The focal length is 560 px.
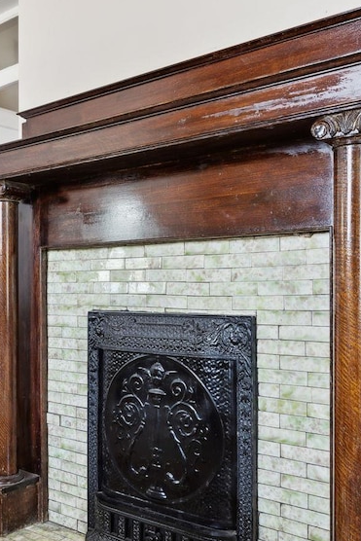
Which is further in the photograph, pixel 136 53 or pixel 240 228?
pixel 136 53

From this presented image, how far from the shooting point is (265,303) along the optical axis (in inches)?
61.8

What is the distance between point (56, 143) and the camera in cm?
179

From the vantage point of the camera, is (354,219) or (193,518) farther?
(193,518)

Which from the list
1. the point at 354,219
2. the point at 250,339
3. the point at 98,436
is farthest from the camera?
the point at 98,436

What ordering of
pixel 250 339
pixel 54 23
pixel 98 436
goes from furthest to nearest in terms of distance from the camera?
pixel 54 23
pixel 98 436
pixel 250 339

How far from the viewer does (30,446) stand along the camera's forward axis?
6.97ft

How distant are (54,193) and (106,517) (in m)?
1.16

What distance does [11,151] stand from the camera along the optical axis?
1.93m

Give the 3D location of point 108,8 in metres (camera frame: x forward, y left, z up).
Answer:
(2.08, 0.27, 0.97)

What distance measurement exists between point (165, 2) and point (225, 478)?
1.55m

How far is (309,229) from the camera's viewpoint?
147 centimetres

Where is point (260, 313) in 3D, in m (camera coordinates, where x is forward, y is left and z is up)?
(1.58, -0.22, -0.12)

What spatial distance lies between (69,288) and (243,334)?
770 millimetres

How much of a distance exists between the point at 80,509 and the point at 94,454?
0.26m

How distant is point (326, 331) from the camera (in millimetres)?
1465

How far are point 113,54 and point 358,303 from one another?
4.38 feet

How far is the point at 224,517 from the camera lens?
160cm

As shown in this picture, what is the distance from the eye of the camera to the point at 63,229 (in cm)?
204

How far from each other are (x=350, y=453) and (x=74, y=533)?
119 centimetres

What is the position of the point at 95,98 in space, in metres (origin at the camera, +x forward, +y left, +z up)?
(1.93, 0.30, 0.59)

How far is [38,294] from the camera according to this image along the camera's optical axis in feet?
6.96

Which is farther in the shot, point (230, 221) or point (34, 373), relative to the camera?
point (34, 373)
